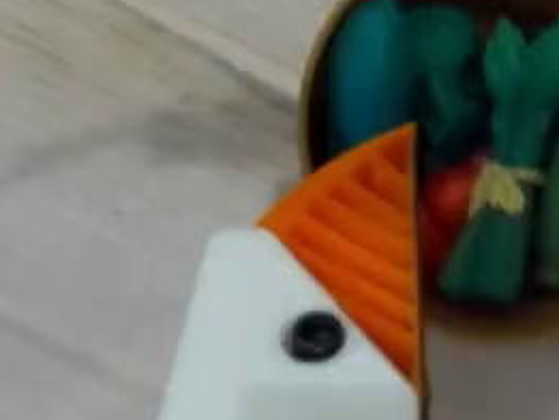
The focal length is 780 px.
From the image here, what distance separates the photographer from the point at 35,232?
14.27 inches

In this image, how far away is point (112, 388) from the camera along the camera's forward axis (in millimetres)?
354

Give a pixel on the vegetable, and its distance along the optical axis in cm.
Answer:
(519, 153), 28.8 cm

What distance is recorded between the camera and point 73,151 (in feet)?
1.201

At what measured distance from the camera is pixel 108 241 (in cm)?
36.1

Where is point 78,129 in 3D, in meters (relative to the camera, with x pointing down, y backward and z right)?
(-0.036, -0.367, -0.088)

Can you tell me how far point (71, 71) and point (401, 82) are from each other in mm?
165

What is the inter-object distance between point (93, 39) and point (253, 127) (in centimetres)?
8.3

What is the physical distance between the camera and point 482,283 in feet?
0.930

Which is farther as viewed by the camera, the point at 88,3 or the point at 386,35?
the point at 88,3

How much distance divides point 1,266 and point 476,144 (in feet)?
0.689

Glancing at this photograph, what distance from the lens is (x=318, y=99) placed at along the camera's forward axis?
0.961ft

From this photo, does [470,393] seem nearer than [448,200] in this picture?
No

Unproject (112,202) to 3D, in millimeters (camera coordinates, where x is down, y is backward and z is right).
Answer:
(-4, -363, -72)

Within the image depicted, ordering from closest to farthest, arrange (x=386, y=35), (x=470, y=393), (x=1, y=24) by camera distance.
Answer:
(x=386, y=35)
(x=470, y=393)
(x=1, y=24)

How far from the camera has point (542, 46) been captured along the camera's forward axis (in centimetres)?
28.5

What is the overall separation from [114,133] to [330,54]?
12.3 cm

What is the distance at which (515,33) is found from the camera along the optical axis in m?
0.289
